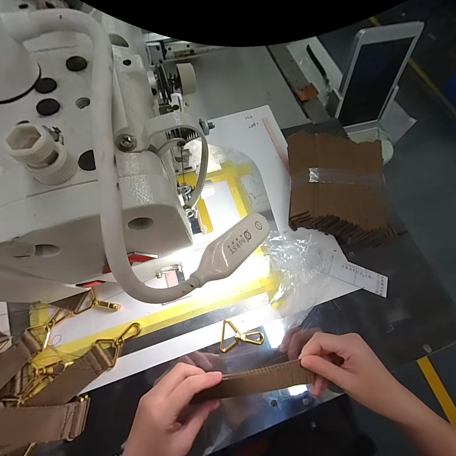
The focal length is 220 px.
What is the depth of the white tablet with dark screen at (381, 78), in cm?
52.0
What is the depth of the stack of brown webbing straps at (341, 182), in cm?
37.9
